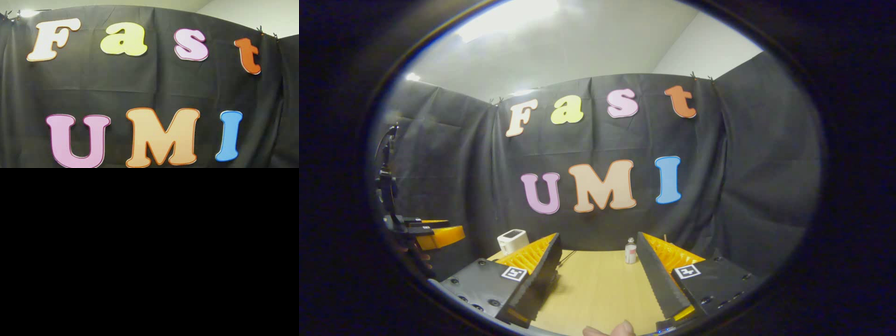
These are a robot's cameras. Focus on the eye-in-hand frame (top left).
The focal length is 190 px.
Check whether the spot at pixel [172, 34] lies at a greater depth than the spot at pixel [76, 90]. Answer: yes
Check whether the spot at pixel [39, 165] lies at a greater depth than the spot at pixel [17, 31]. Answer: no
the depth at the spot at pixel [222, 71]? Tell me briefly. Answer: Roughly 90.3 cm.
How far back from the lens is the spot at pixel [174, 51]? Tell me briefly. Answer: Its depth is about 88.6 cm.
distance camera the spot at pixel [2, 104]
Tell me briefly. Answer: About 68.8 cm from the camera.
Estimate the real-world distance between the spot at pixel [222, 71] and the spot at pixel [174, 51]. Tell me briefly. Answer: They're about 26.8 cm apart.
